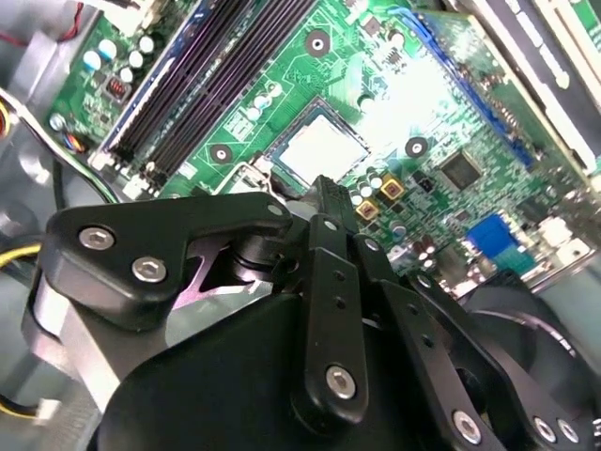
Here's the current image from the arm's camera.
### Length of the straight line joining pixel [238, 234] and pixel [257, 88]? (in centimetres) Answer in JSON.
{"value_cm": 10.8}

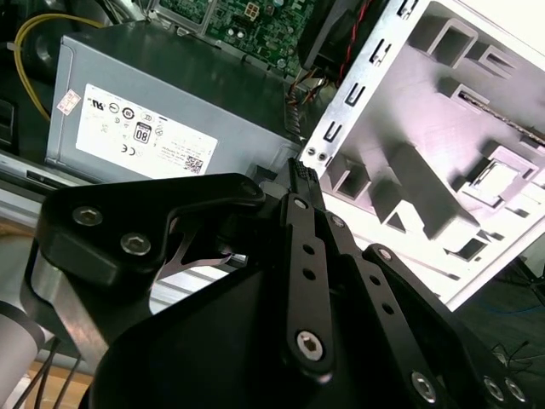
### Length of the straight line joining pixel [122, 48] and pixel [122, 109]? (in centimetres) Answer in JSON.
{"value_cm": 3.6}

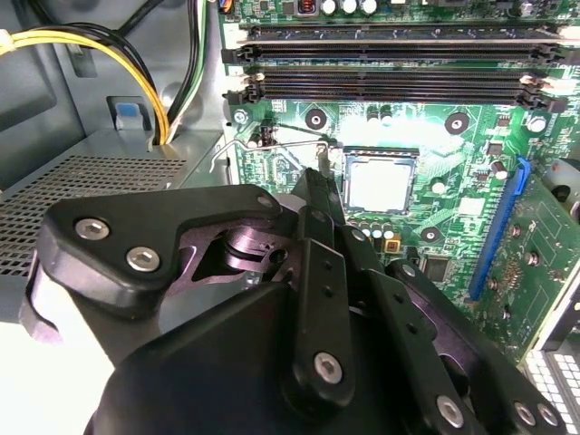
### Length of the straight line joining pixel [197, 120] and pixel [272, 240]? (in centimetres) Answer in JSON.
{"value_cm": 13.7}

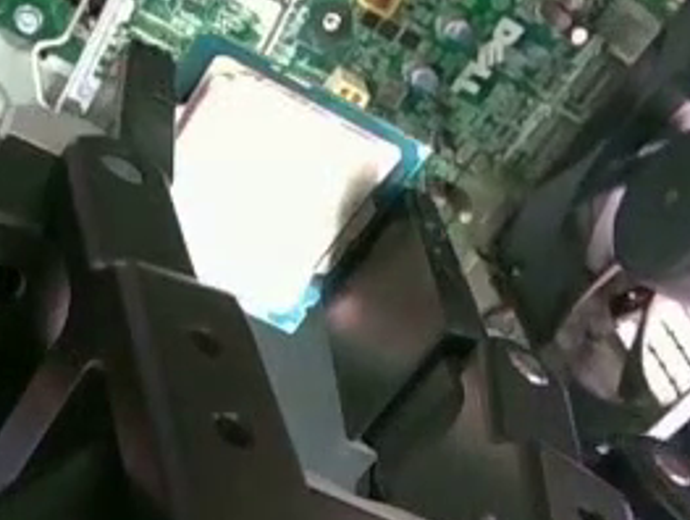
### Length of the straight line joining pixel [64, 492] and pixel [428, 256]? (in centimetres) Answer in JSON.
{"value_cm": 7.7}

